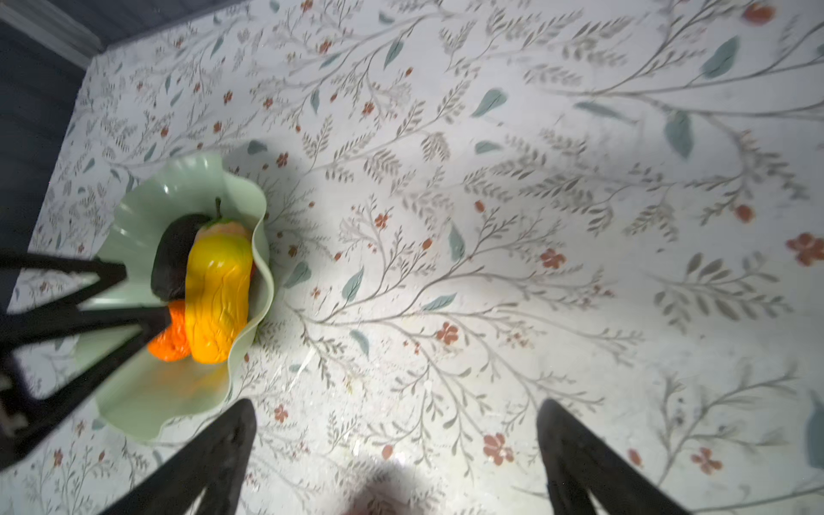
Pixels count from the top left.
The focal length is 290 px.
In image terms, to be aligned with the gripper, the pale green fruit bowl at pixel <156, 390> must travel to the right.
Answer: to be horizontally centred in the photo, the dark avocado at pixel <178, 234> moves right.
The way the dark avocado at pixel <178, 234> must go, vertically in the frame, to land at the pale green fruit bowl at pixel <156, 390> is down.
